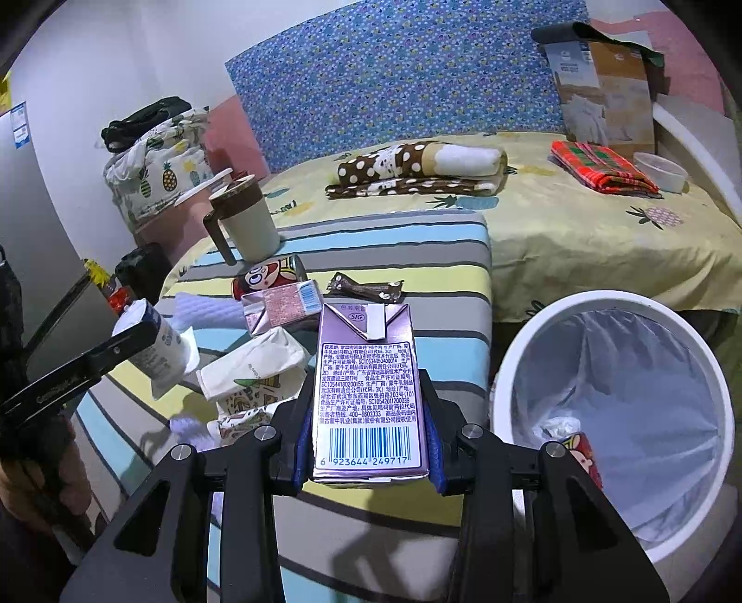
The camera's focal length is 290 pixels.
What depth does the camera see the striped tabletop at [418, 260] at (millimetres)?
332 millimetres
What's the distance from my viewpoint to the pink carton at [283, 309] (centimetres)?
23.4 centimetres
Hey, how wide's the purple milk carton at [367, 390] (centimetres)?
3.7 centimetres
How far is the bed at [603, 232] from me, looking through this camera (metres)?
0.387 metres
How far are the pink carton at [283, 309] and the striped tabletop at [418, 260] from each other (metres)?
0.174 metres
